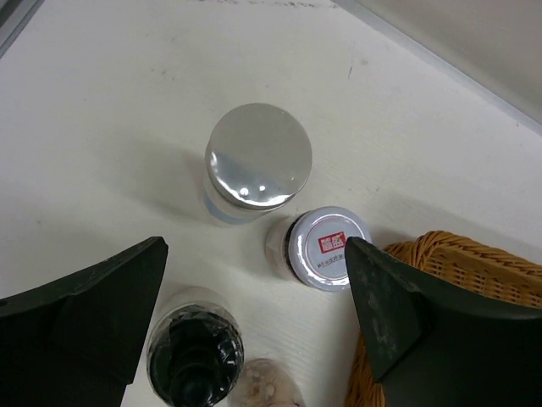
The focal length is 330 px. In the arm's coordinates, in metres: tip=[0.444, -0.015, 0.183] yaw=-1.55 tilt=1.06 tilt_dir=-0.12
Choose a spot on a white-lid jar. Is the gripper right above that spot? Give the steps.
White-lid jar: at (306, 243)
Going straight down, the gripper lands at: (216, 254)
Gap right in the image ~ 0.052 m
Gap up in the image ~ 0.005 m
Image right, in the arm's axes = (cos(yaw), sin(yaw)) = (cos(-1.55), sin(-1.55)) = (0.021, -1.000)
Image up, in the arm's axes = (-sin(yaw), cos(yaw)) = (1.000, 0.021)
Move = gap right * image right + gap up * image up = 0.052 * (0.021, -1.000) + 0.005 * (1.000, 0.021) = (0.006, -0.052) m
Target = tip + move = (0.444, -0.015) + (0.006, -0.052) = (0.450, -0.067) m
Distance to move = sqrt(0.006**2 + (-0.052)**2) = 0.052 m
Lined up (within 0.02 m)? 0.052 >= 0.02, so no
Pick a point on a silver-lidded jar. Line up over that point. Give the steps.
Silver-lidded jar: at (258, 153)
Going straight down, the gripper lands at: (216, 254)
Gap right in the image ~ 0.006 m
Gap up in the image ~ 0.050 m
Image right, in the arm's axes = (cos(yaw), sin(yaw)) = (cos(-1.55), sin(-1.55)) = (0.021, -1.000)
Image up, in the arm's axes = (-sin(yaw), cos(yaw)) = (1.000, 0.021)
Move = gap right * image right + gap up * image up = 0.006 * (0.021, -1.000) + 0.050 * (1.000, 0.021) = (0.050, -0.005) m
Target = tip + move = (0.444, -0.015) + (0.050, -0.005) = (0.494, -0.020) m
Distance to move = sqrt(0.050**2 + (-0.005)**2) = 0.050 m
Already lined up (within 0.02 m)? 0.050 >= 0.02, so no
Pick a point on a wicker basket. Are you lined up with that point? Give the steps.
Wicker basket: at (484, 270)
Going straight down, the gripper lands at: (216, 254)
Gap right in the image ~ 0.271 m
Gap up in the image ~ -0.017 m
Image right, in the arm's axes = (cos(yaw), sin(yaw)) = (cos(-1.55), sin(-1.55)) = (0.021, -1.000)
Image up, in the arm's axes = (-sin(yaw), cos(yaw)) = (1.000, 0.021)
Move = gap right * image right + gap up * image up = 0.271 * (0.021, -1.000) + (-0.017) * (1.000, 0.021) = (-0.011, -0.271) m
Target = tip + move = (0.444, -0.015) + (-0.011, -0.271) = (0.433, -0.286) m
Distance to move = sqrt((-0.011)**2 + (-0.271)**2) = 0.271 m
Lined up (within 0.02 m)? 0.271 >= 0.02, so no
